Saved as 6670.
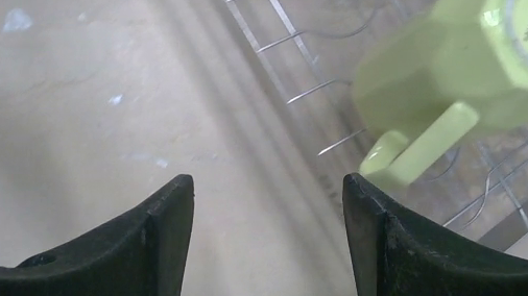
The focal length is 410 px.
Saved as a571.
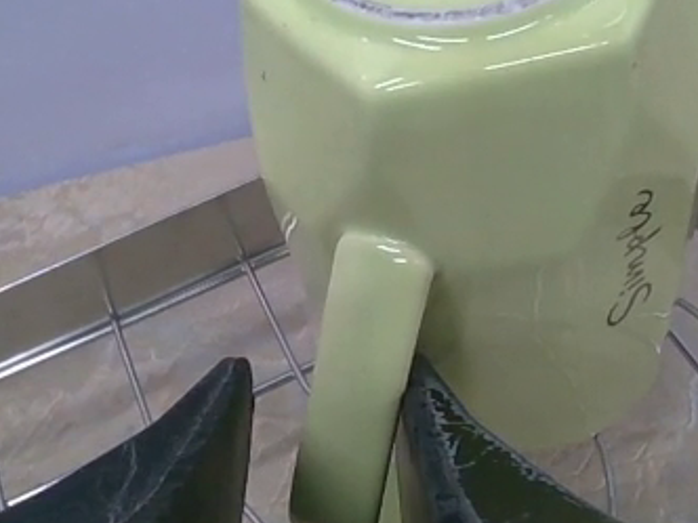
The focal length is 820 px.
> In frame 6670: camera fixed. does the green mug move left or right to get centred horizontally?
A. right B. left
B. left
